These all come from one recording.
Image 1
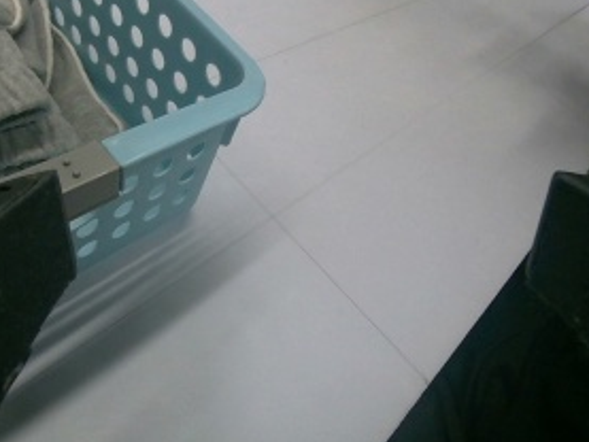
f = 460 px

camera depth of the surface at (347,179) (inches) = 10.5
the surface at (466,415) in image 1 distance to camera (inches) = 11.2
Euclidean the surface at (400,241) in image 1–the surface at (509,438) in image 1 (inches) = 5.3
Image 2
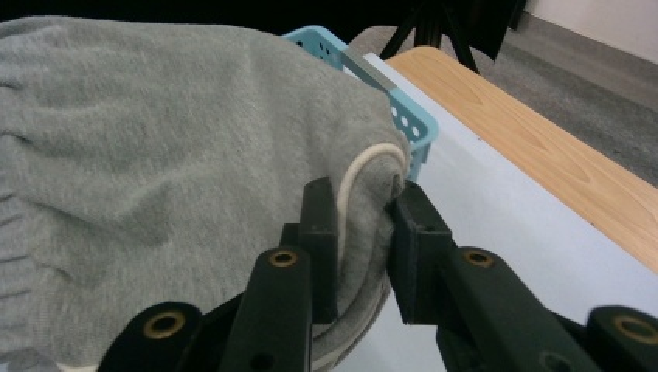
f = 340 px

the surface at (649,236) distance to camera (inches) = 11.6
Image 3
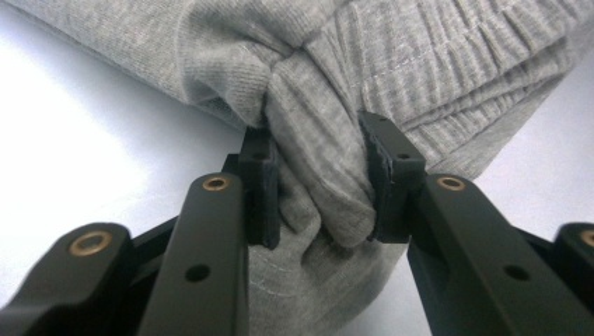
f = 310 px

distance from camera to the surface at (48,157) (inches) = 3.8
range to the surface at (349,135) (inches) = 3.0
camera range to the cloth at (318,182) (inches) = 2.9
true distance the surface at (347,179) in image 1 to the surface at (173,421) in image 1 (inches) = 6.2
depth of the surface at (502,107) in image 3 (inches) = 4.0
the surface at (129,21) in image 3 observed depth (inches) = 3.6
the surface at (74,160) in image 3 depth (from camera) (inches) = 3.9
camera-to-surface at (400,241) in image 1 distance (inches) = 10.0
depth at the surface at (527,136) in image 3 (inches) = 5.3
